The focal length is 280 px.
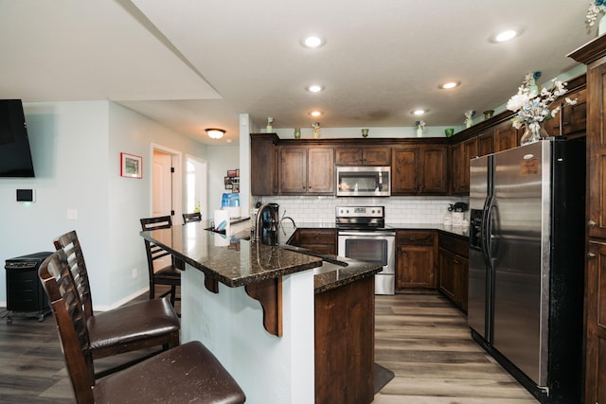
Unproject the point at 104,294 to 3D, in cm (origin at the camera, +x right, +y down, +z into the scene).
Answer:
(-233, 109, 334)

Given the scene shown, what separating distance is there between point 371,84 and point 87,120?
3.24 m

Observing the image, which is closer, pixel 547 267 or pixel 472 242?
pixel 547 267

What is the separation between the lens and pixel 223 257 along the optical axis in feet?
3.53

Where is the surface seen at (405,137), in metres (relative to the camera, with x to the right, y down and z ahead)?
(1.54, -0.97, 4.26)

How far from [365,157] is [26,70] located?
3863 mm

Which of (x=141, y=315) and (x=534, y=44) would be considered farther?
(x=534, y=44)

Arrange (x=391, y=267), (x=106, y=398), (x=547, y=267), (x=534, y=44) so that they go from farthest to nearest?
(x=391, y=267) → (x=534, y=44) → (x=547, y=267) → (x=106, y=398)

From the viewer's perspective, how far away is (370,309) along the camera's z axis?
154cm

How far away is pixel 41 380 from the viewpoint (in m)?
1.99

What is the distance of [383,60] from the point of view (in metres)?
2.30

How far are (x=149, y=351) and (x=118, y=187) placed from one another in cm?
201

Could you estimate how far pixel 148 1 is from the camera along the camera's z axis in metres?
1.59

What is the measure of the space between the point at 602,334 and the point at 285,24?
8.33 feet

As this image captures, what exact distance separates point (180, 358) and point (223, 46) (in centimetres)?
201

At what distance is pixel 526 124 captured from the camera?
2039mm

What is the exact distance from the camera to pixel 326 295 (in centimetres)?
126

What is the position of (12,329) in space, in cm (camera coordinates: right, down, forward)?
(-283, 124, 277)

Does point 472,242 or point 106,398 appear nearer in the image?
point 106,398

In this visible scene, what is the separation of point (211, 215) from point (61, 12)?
4698 mm

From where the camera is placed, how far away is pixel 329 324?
1.29m

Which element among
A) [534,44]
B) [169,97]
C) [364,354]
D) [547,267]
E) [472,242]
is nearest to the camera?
[364,354]

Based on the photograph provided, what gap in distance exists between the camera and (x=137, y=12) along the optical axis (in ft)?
5.99
